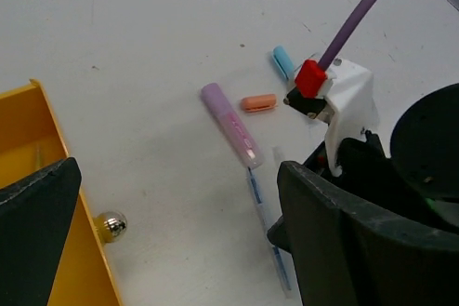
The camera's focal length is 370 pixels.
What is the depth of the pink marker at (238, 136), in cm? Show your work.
Physical span ≈ 11.9 cm
Edge pixels: (205, 85), (257, 166)
Span in pixels = √((257 - 205)² + (166 - 85)²) = 96 px
Distance = focal length · physical span / span in pixels = 370 · 11.9 / 96 = 45.9 cm
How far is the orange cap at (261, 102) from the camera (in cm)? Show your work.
Physical span ≈ 4.6 cm
Edge pixels: (240, 105), (276, 101)
Span in pixels = √((276 - 240)² + (105 - 101)²) = 36 px
Distance = focal length · physical span / span in pixels = 370 · 4.6 / 36 = 47.3 cm
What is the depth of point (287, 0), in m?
0.571
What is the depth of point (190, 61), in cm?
49.5
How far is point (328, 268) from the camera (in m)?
0.098
